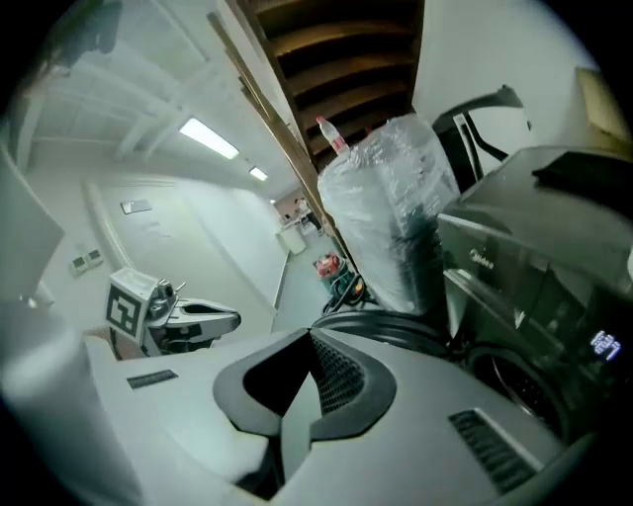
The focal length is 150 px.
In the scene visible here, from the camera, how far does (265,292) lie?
1.965 meters

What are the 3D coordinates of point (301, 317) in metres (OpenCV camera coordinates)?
(-0.163, 0.708, 1.578)

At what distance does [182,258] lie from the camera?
39.49 inches

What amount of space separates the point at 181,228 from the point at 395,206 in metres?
1.657

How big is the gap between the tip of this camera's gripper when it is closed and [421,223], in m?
0.603

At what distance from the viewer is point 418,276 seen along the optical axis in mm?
580

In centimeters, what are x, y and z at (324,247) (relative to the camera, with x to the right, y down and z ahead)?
(18.2, -12.9, 300.5)

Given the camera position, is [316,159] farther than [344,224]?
Yes

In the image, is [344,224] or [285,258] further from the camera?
[285,258]

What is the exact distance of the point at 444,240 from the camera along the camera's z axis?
23.7cm

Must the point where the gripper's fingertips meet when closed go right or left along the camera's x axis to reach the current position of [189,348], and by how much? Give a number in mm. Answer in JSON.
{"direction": "left", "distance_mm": 191}

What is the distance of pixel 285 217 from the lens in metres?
4.963

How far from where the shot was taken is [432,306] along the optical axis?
624 mm

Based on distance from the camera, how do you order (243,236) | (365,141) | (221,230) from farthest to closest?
(243,236)
(221,230)
(365,141)

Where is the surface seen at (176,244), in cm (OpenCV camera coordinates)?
(-117.8, -8.0, 99.3)

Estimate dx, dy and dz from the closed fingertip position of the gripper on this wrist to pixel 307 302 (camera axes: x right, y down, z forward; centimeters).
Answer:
(-9.9, 54.2, 165.4)

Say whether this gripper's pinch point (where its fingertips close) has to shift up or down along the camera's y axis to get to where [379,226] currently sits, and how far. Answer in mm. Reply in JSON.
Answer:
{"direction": "up", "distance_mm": 164}

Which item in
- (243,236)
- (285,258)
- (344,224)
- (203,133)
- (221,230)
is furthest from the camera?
(285,258)

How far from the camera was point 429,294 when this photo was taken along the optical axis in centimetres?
60.6

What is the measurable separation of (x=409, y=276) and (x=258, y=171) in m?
3.414

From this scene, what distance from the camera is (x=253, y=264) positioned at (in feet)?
6.717

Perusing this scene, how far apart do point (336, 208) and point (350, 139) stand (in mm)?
982

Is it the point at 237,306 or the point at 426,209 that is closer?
the point at 426,209

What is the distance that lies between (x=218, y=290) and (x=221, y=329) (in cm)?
132.5

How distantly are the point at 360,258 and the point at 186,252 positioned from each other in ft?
4.638

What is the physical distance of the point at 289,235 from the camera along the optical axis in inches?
141.71

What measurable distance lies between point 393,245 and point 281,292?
2.095 meters
